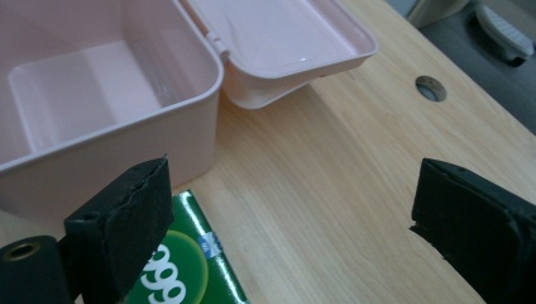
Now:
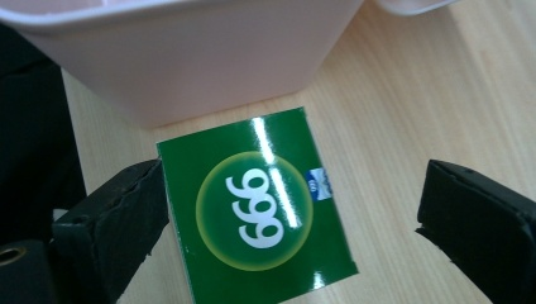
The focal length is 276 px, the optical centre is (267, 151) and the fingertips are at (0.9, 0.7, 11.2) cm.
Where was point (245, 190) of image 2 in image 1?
[151, 264]
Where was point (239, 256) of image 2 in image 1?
out of view
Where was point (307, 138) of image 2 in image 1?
[196, 211]
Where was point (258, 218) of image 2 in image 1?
[163, 284]
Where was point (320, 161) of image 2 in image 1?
[210, 226]
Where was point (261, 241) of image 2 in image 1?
[167, 302]
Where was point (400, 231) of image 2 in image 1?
[313, 268]
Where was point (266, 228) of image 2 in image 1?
[171, 291]
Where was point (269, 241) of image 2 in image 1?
[175, 301]
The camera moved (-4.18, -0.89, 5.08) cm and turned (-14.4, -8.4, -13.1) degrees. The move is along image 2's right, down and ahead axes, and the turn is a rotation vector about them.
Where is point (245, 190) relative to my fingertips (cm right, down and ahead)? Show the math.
In image 1: (151, 264)
Lens distortion: small
Corrected for the turn = (151, 264) rotated by (14.4, 8.4, 13.1) degrees = (188, 165)
Parallax in x = 188 − 245 = -57 px
Pixels from centre = 188 − 267 = -79 px
Depth = (focal length × move right − pixels from centre × move ahead) ÷ parallax = (276 × (-4.18) − (-79) × 5.08) ÷ (-57) = (-1153.68 − (-401.32)) ÷ (-57) = -752.36 ÷ (-57) = 13.2 cm
Right of the camera = (x − centre x) × depth ÷ focal length = (245 − 267) × 13.2 ÷ 276 = -1.1 cm
Down from the camera = (y − centre y) × depth ÷ focal length = (190 − 151) × 13.2 ÷ 276 = 1.9 cm
Offset = (right, down, depth) − fingertips = (-1.1, 1.9, 13.2) − (0.9, 0.7, 11.2) = (-2.0, 1.2, 2.0) cm
Is that point where the fingertips would close? maybe
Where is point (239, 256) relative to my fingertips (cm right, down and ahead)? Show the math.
In image 1: out of view, so can't triangulate
Depth ≈ 12.5 cm
Right of the camera = (x − centre x) × depth ÷ focal length = (239 − 267) × 12.5 ÷ 276 = -1.3 cm
Down from the camera = (y − centre y) × depth ÷ focal length = (256 − 151) × 12.5 ÷ 276 = 4.8 cm
Offset = (right, down, depth) − fingertips = (-1.3, 4.8, 12.5) − (0.9, 0.7, 11.2) = (-2.2, 4.1, 1.3) cm
Is that point where the fingertips would close? no
